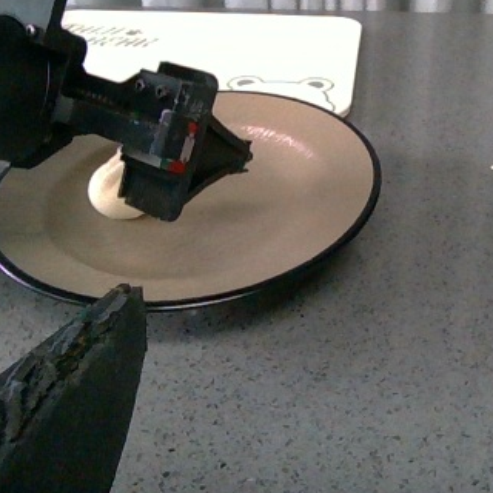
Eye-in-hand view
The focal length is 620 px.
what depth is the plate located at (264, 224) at Around 0.361 metres
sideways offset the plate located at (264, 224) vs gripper Left: 0.048 metres
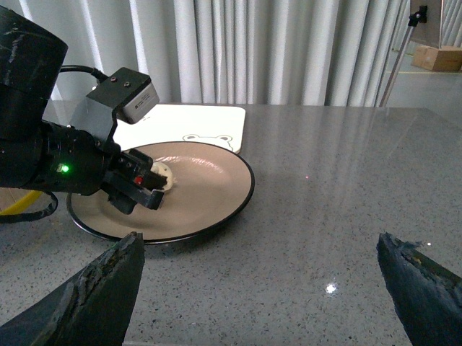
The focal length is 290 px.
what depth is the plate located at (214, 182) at Around 0.396 metres
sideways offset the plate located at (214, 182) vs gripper Left: 0.033 metres
